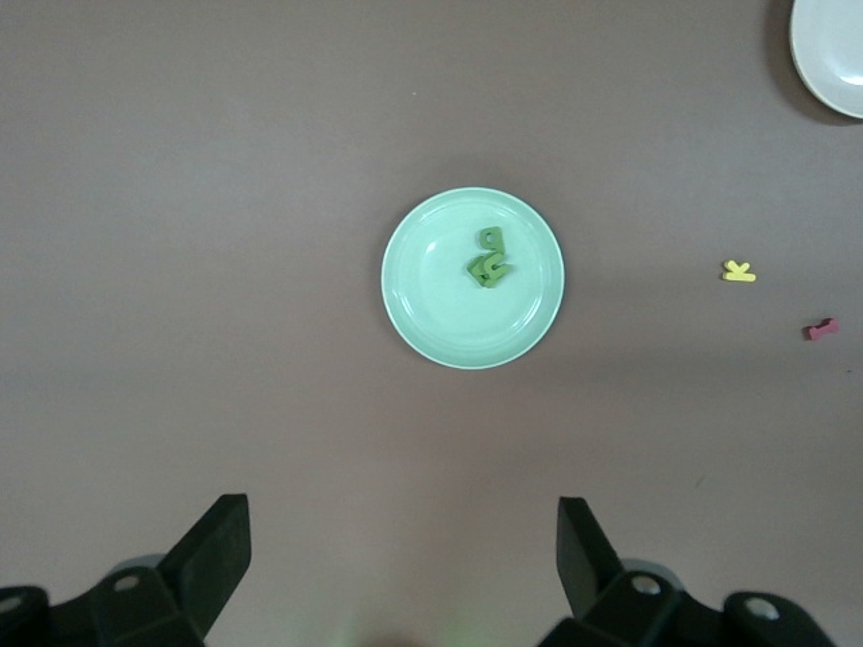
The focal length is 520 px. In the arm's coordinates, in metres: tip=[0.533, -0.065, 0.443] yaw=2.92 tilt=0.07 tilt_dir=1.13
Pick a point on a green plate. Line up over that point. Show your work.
Green plate: at (456, 322)
Going straight down, the gripper lands at: (433, 322)
Offset right in the picture: about 0.027 m
Offset up in the picture: about 0.000 m
Picture right, in the arm's axes = (cos(yaw), sin(yaw)) = (cos(2.92), sin(2.92)) = (-0.976, 0.220)
Picture up, in the arm's axes = (-sin(yaw), cos(yaw)) = (-0.220, -0.976)
Move = offset right * picture right + offset up * picture up = 0.027 * (-0.976, 0.220) + 0.000 * (-0.220, -0.976) = (-0.026, 0.006) m
Target = tip + move = (0.533, -0.065) + (-0.026, 0.006) = (0.507, -0.059) m
Length of the move = sqrt((-0.026)^2 + 0.006^2) = 0.027 m
Lined up before the move (within 0.02 m)? 0.027 >= 0.02, so no
